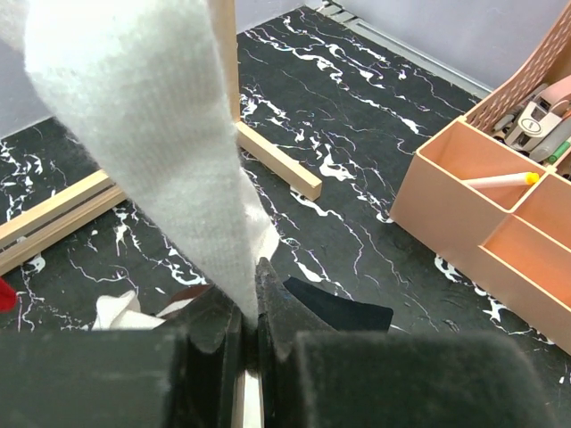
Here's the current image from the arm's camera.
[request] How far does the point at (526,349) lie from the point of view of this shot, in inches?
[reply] Close to 12.7 inches.
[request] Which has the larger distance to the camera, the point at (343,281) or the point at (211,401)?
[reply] I think the point at (343,281).
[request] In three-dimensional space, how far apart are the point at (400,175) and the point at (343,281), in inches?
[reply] Straight line: 5.9 inches.
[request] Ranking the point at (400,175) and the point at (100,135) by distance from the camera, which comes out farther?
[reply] That's the point at (400,175).
